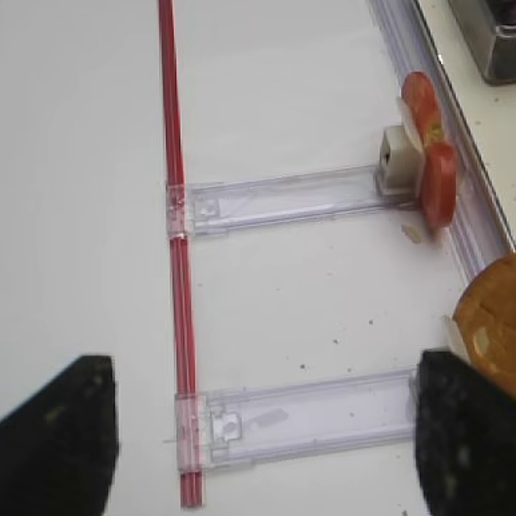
- Left or right of the claw is the tomato slice seen at <437, 197>?
- right
- Ignoring left-right and up-down, how far ahead of the fingers along the approach axis is the tomato slice seen at <437, 197>?
- 231 millimetres
